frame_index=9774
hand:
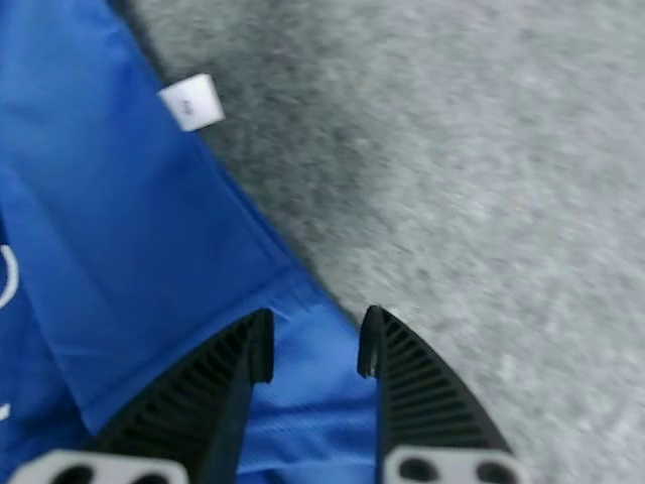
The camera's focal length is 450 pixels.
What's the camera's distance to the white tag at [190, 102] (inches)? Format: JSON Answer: {"value_in": 6.3}
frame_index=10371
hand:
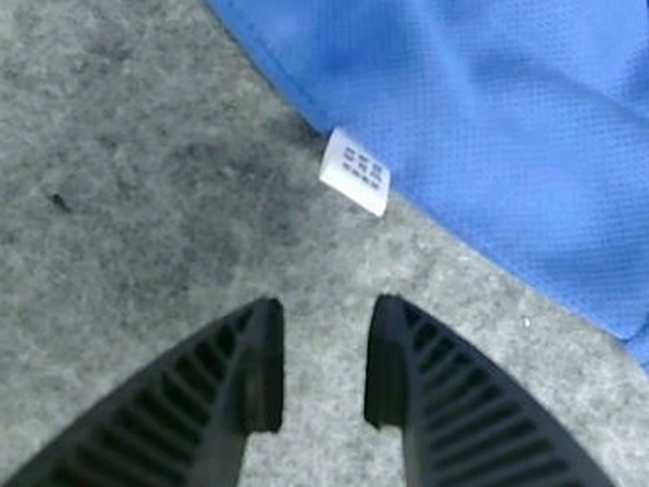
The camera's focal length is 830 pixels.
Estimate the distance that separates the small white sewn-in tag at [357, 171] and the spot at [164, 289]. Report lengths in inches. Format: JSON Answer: {"value_in": 1.8}
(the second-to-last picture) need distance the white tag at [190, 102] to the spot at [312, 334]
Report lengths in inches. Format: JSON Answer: {"value_in": 3.6}
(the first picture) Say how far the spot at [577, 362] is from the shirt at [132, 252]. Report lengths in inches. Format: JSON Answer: {"value_in": 6.5}
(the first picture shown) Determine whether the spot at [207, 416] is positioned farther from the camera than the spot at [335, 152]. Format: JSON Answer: {"value": false}
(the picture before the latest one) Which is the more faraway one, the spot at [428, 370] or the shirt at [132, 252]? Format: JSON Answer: {"value": "shirt at [132, 252]"}
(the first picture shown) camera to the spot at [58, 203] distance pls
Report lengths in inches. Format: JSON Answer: {"value_in": 6.0}
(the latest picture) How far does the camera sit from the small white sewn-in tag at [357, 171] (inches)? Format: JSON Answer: {"value_in": 6.7}
